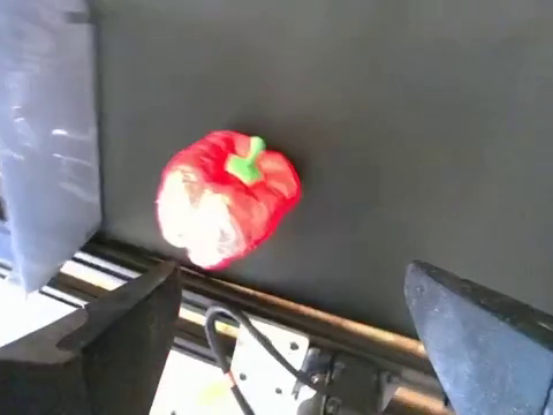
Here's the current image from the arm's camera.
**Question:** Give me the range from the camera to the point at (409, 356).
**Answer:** 257 mm

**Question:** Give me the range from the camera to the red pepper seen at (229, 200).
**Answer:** 180 mm

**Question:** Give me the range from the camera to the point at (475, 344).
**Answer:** 78 mm

